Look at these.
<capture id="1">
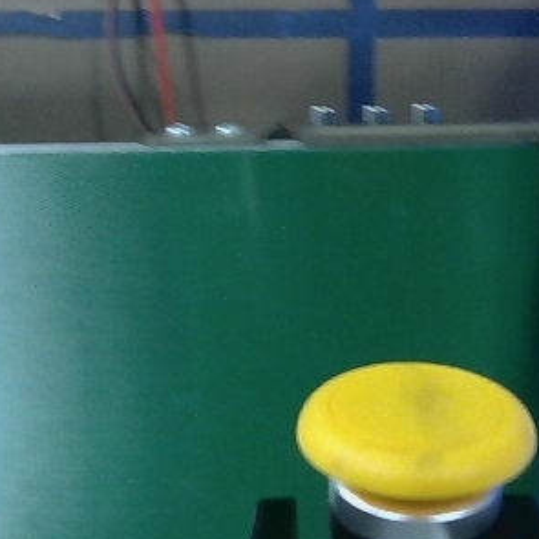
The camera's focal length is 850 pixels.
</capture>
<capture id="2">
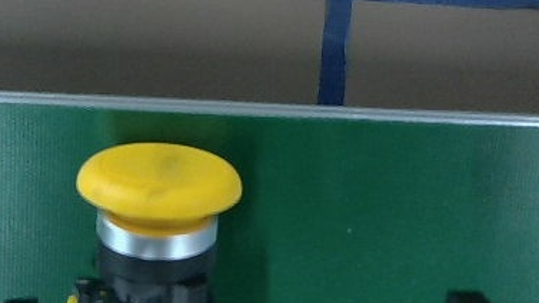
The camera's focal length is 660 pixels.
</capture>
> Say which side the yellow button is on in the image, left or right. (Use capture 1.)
Right.
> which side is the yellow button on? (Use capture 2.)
Left.
